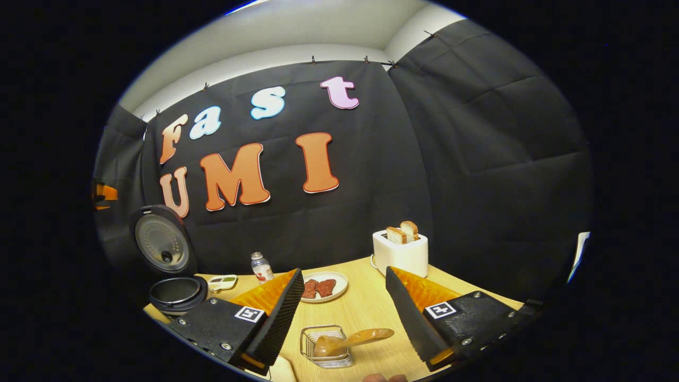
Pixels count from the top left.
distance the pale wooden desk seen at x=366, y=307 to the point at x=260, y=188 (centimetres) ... 66.4
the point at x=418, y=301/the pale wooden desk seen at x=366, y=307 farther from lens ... pale wooden desk seen at x=366, y=307
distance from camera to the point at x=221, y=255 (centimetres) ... 66.4
